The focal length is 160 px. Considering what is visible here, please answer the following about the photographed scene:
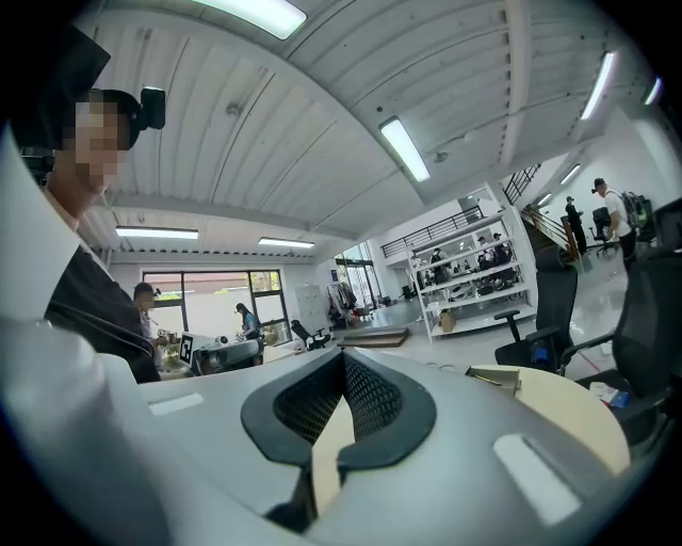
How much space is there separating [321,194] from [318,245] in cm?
245.0

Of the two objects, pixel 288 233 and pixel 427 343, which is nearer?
pixel 427 343

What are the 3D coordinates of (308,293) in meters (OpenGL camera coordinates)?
(-0.976, -0.671, -4.565)

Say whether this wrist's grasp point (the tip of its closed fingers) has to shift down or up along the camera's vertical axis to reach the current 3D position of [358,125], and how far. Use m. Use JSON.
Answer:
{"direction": "up", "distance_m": 1.402}

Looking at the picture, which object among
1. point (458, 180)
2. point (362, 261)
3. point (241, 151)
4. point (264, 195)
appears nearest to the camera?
point (241, 151)

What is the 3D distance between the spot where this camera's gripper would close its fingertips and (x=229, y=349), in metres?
0.221

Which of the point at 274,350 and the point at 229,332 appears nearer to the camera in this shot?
the point at 274,350

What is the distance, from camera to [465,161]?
2.055 meters

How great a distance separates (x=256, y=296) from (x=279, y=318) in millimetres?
931

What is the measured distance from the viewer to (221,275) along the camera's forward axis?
11.787 feet

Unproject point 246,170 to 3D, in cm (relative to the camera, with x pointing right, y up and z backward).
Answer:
(-111.8, 117.9, -153.8)

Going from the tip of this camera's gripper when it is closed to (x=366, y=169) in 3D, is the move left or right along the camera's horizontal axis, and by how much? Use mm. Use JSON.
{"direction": "right", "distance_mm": 348}

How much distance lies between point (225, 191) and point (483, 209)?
32.376 ft

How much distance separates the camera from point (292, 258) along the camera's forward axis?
4979mm

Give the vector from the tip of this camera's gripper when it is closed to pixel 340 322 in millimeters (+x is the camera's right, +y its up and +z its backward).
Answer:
(-51, -1726, -5234)

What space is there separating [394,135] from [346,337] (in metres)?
4.583

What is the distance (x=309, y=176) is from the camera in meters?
1.964

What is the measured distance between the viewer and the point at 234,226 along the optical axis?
2.559m

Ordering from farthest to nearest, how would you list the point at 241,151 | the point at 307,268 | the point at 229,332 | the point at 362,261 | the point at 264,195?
the point at 362,261 → the point at 307,268 → the point at 229,332 → the point at 264,195 → the point at 241,151

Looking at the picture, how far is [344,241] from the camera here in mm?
4593

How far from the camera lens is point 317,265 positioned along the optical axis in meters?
5.500

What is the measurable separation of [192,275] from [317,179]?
145.16 inches

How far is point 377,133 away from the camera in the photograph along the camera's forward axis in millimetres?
1455

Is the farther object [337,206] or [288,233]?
[288,233]

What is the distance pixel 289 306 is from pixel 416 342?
3.510 metres

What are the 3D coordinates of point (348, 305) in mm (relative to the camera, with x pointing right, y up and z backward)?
(245, -1251, -5665)

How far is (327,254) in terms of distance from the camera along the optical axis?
511.6 cm
